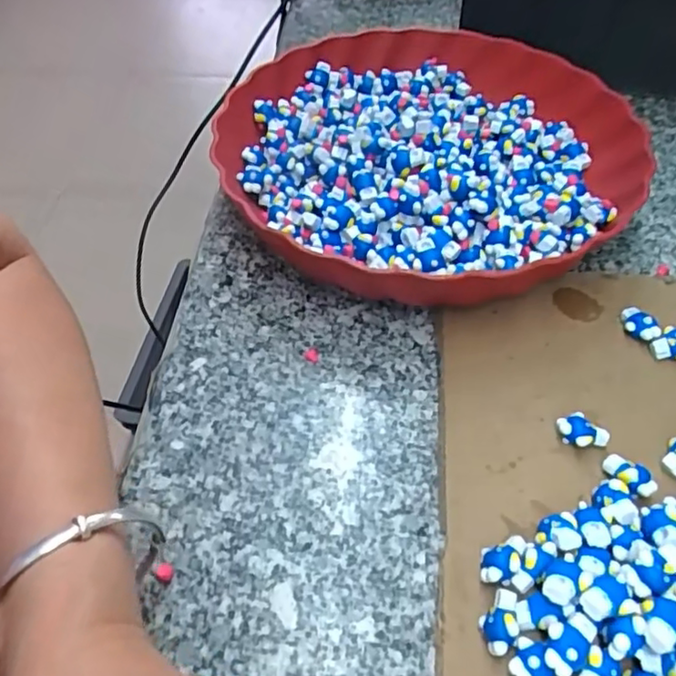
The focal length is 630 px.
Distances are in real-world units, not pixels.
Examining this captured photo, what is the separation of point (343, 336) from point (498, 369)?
8.1 centimetres

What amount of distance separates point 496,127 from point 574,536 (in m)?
0.265

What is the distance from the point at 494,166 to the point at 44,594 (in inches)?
12.69

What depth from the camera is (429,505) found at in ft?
0.894

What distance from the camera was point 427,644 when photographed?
23.7 cm

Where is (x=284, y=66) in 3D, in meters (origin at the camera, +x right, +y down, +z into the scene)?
(-0.036, -0.182, 0.422)

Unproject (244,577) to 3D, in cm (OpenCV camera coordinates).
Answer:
(-3.8, 9.6, 25.3)

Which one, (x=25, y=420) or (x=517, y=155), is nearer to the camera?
(x=25, y=420)

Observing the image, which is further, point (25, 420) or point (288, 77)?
point (288, 77)

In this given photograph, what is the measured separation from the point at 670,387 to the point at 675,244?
116 mm

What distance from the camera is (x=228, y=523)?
0.267 metres

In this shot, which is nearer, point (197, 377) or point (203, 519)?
point (203, 519)

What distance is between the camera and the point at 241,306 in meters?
0.346

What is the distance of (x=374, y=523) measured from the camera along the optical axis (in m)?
0.268

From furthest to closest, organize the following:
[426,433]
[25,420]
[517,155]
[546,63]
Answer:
[546,63] → [517,155] → [426,433] → [25,420]

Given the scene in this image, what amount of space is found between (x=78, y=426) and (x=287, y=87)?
0.281m

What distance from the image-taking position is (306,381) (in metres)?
0.314

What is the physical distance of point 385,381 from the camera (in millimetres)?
314

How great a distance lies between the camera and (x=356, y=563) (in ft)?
0.841

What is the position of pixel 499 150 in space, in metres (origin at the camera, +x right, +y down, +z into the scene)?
(0.102, -0.118, 0.396)

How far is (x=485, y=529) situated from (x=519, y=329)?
0.115 m

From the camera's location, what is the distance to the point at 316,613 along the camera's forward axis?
0.244 meters

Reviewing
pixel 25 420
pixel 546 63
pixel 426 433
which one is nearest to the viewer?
pixel 25 420
